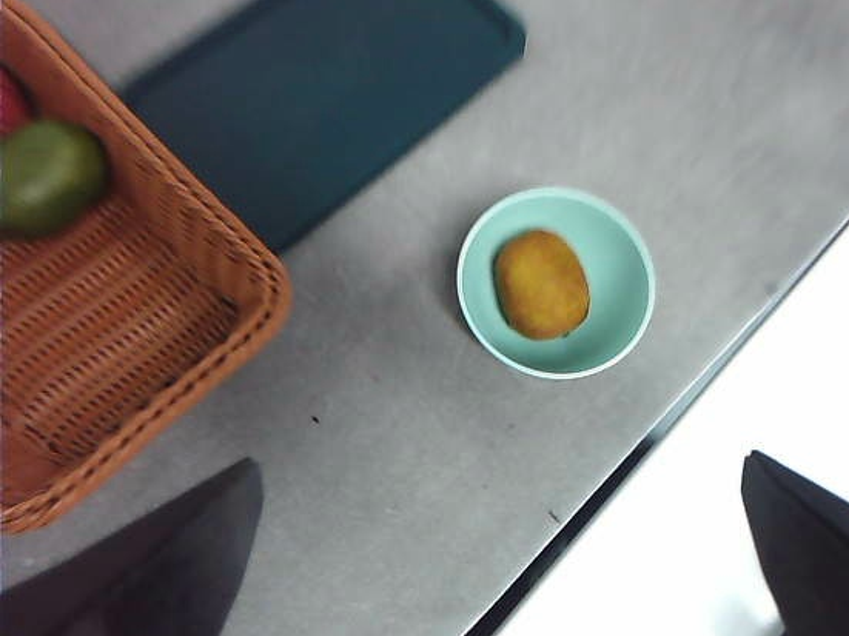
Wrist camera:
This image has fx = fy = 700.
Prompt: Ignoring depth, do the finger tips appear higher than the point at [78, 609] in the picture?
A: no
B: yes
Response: B: yes

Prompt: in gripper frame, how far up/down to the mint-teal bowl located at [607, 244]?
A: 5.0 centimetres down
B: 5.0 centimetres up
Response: A: 5.0 centimetres down

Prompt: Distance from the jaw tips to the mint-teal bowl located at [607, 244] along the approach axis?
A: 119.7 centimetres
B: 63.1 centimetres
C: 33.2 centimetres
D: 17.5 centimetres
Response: C: 33.2 centimetres

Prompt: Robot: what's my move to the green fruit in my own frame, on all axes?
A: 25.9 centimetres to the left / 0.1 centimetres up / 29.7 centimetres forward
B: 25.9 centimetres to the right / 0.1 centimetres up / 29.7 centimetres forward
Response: A: 25.9 centimetres to the left / 0.1 centimetres up / 29.7 centimetres forward

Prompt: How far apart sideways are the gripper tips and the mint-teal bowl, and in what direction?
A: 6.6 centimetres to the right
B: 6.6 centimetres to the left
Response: A: 6.6 centimetres to the right

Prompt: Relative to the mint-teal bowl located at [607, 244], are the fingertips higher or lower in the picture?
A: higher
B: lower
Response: B: lower

